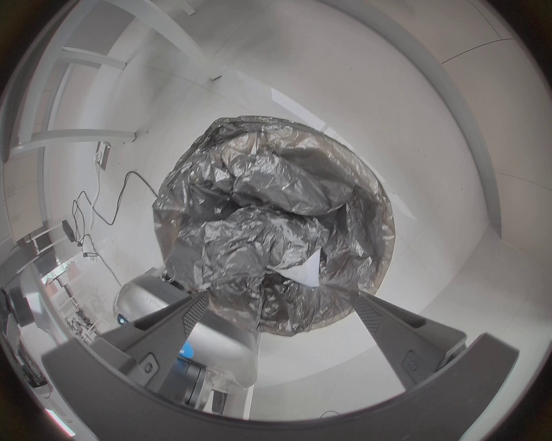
Measured from the camera, pixel (410, 174) sits behind pixel (239, 312) by 5.6 in.
In camera coordinates, pixel (281, 280) has a depth of 8.3 in.
In this image, the depth of pixel (211, 109) is roughly 11.9 in.
Given pixel (219, 153) and pixel (327, 96), the farther one from the lens is pixel (327, 96).
